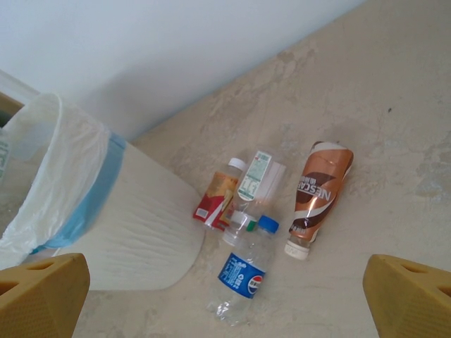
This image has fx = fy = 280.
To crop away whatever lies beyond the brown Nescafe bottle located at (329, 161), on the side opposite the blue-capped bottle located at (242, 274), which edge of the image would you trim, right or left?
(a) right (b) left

a

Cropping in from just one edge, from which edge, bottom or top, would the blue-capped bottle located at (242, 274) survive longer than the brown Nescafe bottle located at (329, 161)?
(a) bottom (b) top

b

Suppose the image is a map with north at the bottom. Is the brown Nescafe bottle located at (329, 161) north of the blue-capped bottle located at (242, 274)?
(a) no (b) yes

a

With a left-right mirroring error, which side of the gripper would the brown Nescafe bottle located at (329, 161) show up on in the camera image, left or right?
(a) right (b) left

b

